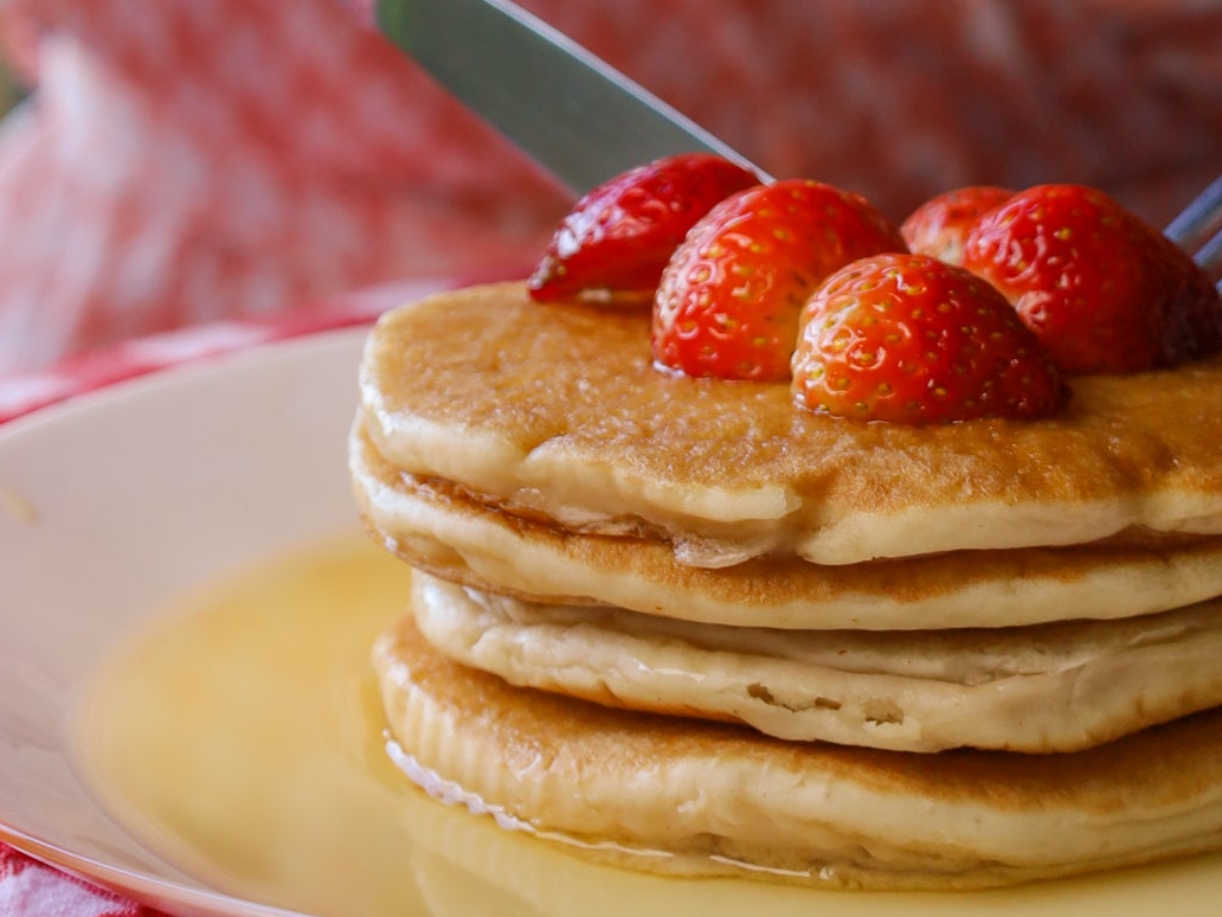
Q: Calculate the distance from the top pancake at (850,474) to the strawberry at (919,346).
A: 1.8 centimeters.
Q: Which one is deeper in the image, the silver knife at (429,8) or the top pancake at (850,474)?
A: The silver knife.
Q: How far away from the viewer does the strawberry at (919,346) sit?
A: 43.6 centimeters.
Q: So how far away from us is the strawberry slice at (1095,281) in this picture?
A: 46.1 centimeters.
Q: Say whether the point at (217,455) sits closer to the lens than the point at (285,823) does.
A: No.
Q: Estimate the camera's range to the bottom pancake at (889,793).
A: 42.5 centimeters.
